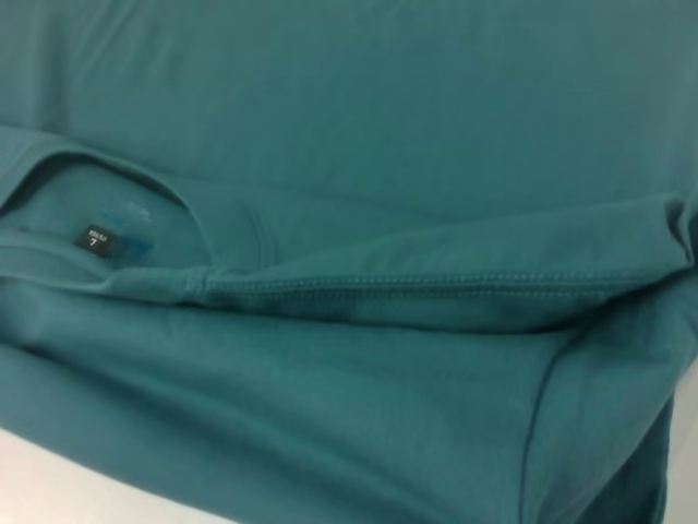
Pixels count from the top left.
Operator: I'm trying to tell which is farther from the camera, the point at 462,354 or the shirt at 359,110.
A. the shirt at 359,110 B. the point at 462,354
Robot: A
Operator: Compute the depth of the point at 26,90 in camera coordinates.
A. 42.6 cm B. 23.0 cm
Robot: A
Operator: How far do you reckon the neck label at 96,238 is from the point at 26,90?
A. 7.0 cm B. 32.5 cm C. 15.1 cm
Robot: C
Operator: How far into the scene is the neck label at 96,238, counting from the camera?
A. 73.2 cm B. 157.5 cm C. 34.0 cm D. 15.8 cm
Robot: C
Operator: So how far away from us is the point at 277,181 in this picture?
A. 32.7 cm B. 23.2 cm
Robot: A
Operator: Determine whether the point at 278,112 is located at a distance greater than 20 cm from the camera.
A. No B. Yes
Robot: B
